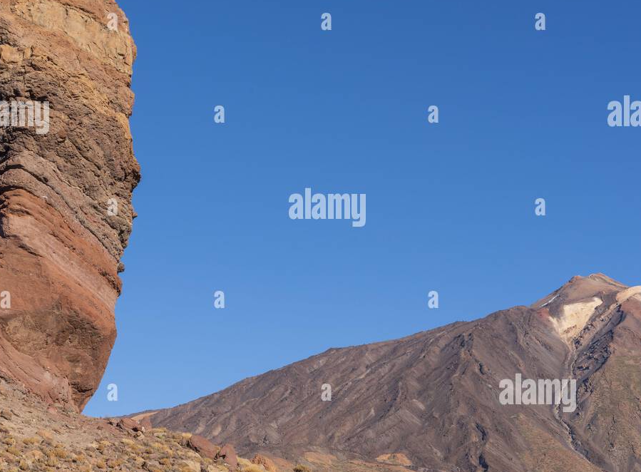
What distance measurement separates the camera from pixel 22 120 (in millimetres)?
22827

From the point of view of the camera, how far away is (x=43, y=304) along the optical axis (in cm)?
2122

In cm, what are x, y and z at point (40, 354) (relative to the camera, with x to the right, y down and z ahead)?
(-680, 289, 2143)

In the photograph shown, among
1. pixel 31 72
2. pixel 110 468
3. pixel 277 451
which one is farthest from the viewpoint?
pixel 277 451

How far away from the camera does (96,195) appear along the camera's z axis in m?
24.8

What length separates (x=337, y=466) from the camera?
2727 inches

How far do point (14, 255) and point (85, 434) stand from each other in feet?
15.6

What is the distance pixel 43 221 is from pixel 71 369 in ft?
12.6

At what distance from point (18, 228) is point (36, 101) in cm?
352

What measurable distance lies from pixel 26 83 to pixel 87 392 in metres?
8.16

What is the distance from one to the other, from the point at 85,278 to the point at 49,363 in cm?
273

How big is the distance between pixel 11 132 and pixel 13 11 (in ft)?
11.2

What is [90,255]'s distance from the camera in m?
24.0

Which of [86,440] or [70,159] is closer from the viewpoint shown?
[86,440]

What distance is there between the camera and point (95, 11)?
25.4 m

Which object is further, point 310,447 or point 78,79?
point 310,447

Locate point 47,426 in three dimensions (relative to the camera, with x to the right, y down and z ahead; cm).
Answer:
(-595, 416, 1918)

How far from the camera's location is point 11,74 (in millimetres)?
22773

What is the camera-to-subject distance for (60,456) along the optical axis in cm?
1783

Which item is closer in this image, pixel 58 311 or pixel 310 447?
pixel 58 311

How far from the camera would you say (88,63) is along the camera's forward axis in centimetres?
2461

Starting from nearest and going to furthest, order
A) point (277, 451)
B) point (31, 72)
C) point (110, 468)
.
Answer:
point (110, 468)
point (31, 72)
point (277, 451)

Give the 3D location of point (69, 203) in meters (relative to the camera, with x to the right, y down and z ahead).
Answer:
(-6.75, -0.87, 23.68)
